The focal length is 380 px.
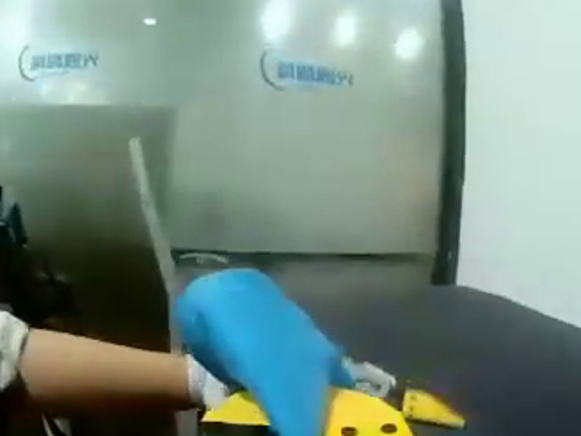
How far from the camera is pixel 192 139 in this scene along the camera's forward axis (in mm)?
879

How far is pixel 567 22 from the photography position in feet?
1.873

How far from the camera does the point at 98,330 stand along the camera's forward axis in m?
0.882

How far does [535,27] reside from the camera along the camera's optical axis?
0.671m

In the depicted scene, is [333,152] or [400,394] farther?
[333,152]

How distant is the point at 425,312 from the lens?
28.56 inches

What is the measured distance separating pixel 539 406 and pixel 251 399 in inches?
16.71

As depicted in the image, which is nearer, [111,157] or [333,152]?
[111,157]

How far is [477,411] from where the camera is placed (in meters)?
0.348

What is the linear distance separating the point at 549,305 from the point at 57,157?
1210 millimetres

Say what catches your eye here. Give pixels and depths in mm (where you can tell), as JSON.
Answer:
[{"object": "dark tabletop", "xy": [580, 390], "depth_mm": 346}, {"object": "blue cloth", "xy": [260, 346]}]

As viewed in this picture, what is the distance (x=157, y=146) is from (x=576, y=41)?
995mm

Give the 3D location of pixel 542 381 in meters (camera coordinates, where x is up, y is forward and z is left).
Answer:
(-0.226, 0.392, -0.339)

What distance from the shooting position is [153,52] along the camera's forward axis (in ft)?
2.713

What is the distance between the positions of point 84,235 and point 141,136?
0.289m

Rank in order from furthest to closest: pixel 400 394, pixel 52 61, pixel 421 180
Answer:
pixel 421 180
pixel 52 61
pixel 400 394

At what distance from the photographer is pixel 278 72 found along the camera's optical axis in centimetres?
89.7

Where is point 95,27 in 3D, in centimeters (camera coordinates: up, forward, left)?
(48.0, 78.0, 50.6)
